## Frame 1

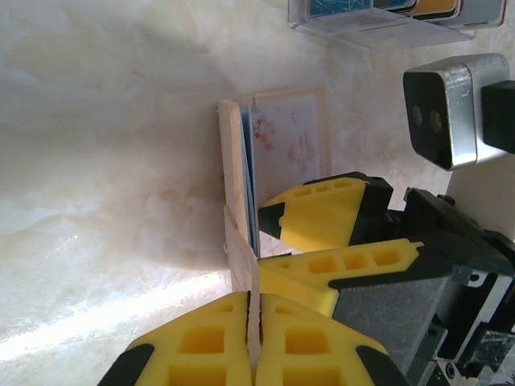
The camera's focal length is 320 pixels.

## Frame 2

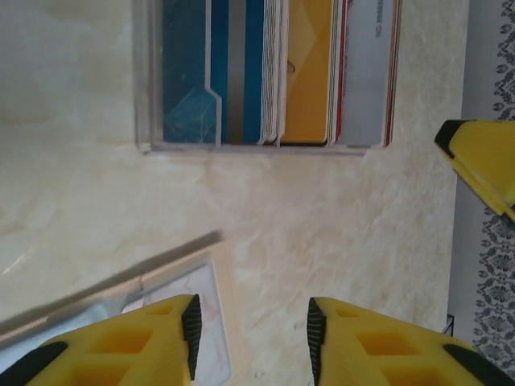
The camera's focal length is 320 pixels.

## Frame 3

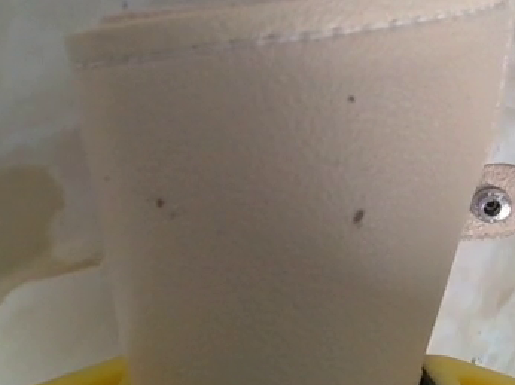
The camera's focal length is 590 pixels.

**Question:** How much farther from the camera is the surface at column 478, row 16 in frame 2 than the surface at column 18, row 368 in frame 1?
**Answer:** 383 mm

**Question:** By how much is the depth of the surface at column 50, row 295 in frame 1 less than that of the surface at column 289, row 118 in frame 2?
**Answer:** 26 mm

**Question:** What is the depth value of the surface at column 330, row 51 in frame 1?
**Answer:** ~220 mm

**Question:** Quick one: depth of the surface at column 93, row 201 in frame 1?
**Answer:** ~140 mm

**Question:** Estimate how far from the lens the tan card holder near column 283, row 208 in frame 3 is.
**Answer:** ~57 mm

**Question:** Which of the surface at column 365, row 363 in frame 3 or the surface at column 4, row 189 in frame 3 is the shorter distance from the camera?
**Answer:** The surface at column 365, row 363 in frame 3

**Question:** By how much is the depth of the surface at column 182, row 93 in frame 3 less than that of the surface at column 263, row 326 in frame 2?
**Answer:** 192 mm

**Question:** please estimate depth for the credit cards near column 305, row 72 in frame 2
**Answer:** ~157 mm

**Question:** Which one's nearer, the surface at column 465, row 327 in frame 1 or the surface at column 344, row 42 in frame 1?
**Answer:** The surface at column 465, row 327 in frame 1

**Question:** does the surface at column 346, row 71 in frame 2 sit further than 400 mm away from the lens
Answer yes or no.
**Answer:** No

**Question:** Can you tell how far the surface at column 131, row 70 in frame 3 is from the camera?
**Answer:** ~51 mm

